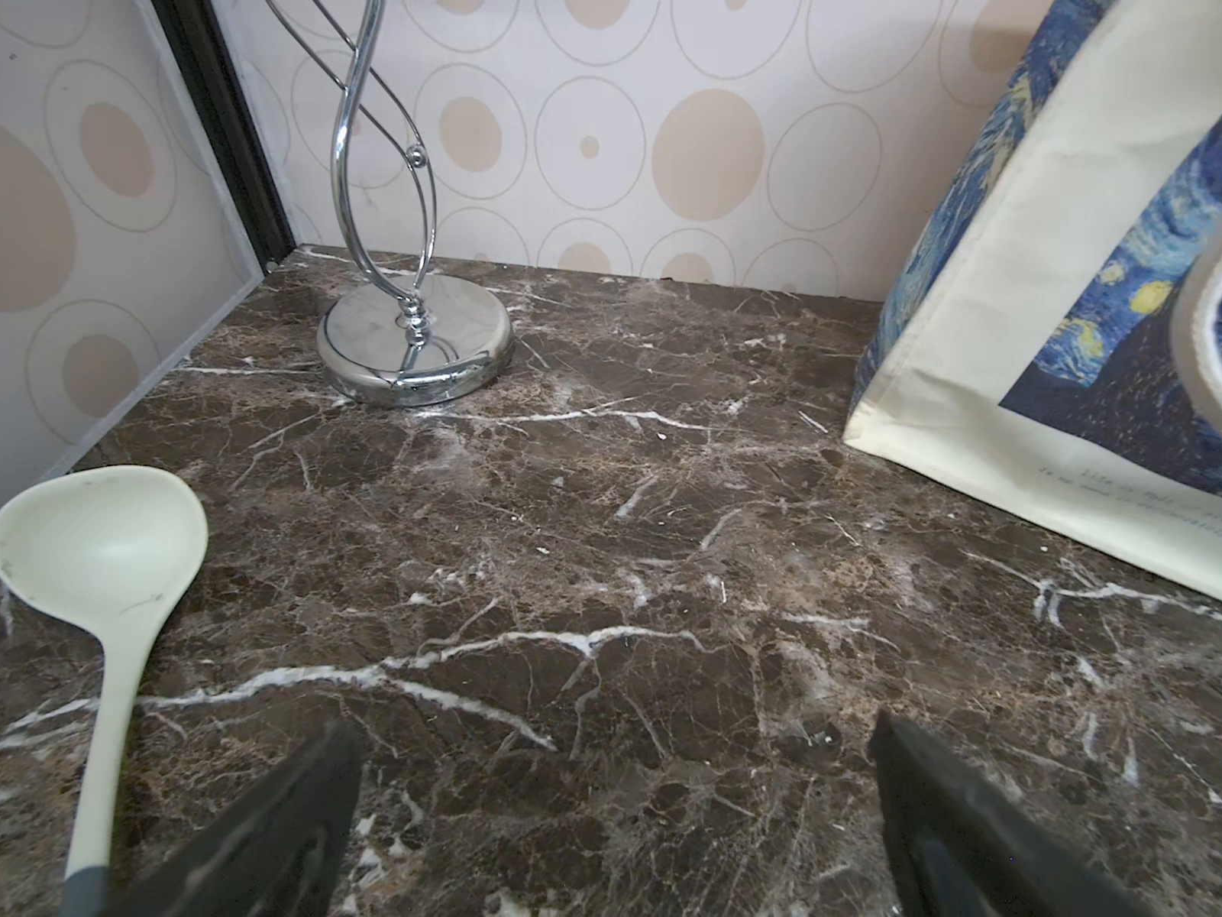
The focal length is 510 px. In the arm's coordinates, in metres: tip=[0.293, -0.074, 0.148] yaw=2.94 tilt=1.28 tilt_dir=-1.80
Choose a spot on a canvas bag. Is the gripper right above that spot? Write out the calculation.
Canvas bag: at (1019, 393)
Going straight down, the gripper lands at: (578, 891)
Error right in the picture ≈ 0.234 m
Error up in the picture ≈ 0.199 m
Picture right, in the arm's axes = (cos(yaw), sin(yaw)) = (cos(2.94), sin(2.94)) = (-0.980, 0.200)
Picture up, in the arm's axes = (-sin(yaw), cos(yaw)) = (-0.200, -0.980)
Move = error right × picture right + error up × picture up = 0.234 × (-0.980, 0.200) + 0.199 × (-0.200, -0.980) = (-0.269, -0.148) m
Target = tip + move = (0.293, -0.074) + (-0.269, -0.148) = (0.024, -0.222) m
Distance to move = √((-0.269)² + (-0.148)²) = 0.307 m
Lined up (within 0.02 m)? 0.307 ≥ 0.02, so no
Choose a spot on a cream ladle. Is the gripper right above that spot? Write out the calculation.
Cream ladle: at (98, 542)
Going straight down, the gripper lands at: (578, 891)
Error right in the picture ≈ -0.230 m
Error up in the picture ≈ 0.111 m
Picture right, in the arm's axes = (cos(yaw), sin(yaw)) = (cos(2.94), sin(2.94)) = (-0.980, 0.200)
Picture up, in the arm's axes = (-sin(yaw), cos(yaw)) = (-0.200, -0.980)
Move = error right × picture right + error up × picture up = -0.230 × (-0.980, 0.200) + 0.111 × (-0.200, -0.980) = (0.203, -0.155) m
Target = tip + move = (0.293, -0.074) + (0.203, -0.155) = (0.496, -0.229) m
Distance to move = √(0.203² + (-0.155)²) = 0.255 m
Lined up (within 0.02 m)? 0.255 ≥ 0.02, so no
